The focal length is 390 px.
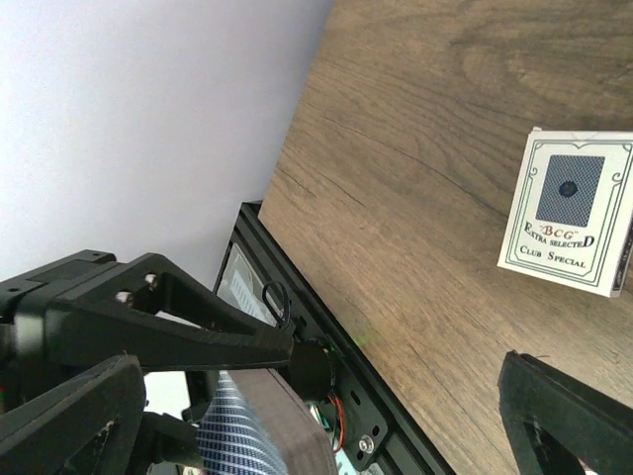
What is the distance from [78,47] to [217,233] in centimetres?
31.1

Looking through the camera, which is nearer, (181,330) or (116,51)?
(181,330)

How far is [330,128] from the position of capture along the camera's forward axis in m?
0.445

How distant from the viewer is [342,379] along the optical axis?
15.21 inches

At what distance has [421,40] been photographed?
0.346m

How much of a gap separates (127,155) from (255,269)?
0.757 ft

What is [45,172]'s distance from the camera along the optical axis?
1.519ft

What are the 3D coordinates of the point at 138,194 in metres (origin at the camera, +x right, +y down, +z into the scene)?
(-0.244, -0.060, 0.534)

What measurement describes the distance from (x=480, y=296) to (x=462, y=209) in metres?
0.068

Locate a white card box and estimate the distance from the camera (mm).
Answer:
(572, 213), 222 mm

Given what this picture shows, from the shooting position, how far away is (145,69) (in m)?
0.456

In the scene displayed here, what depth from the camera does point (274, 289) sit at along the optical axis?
1.659 feet

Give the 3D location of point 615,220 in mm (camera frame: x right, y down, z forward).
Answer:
(162, -9, 206)

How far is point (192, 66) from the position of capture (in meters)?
0.479

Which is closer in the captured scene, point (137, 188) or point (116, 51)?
point (116, 51)

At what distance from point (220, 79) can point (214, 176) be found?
0.139 metres

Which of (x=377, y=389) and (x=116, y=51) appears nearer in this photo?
(x=377, y=389)

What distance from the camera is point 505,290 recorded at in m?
0.270
